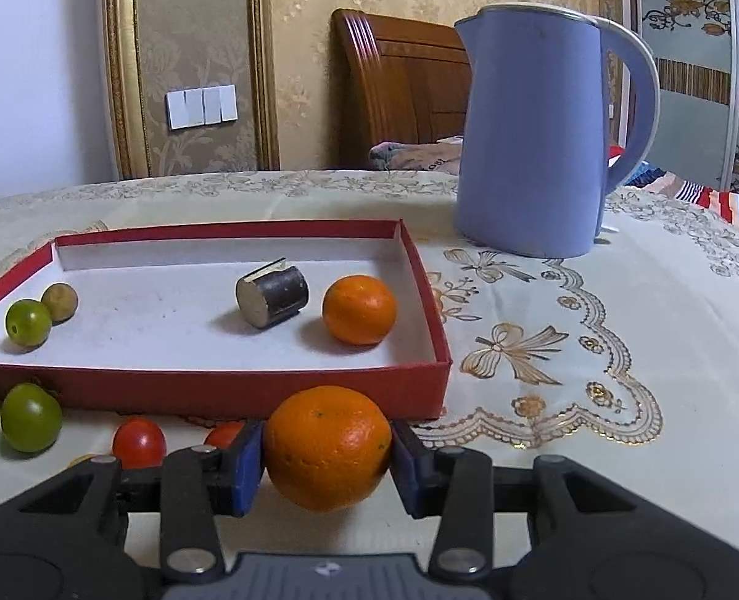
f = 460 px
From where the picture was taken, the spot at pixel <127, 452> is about 16.7cm away.
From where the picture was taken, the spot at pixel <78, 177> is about 91.1cm away.
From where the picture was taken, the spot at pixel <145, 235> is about 35.7cm away.
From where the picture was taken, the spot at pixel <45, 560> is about 4.4cm away.
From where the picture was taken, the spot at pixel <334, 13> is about 113.9cm away.
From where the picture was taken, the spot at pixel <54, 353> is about 25.4cm away.
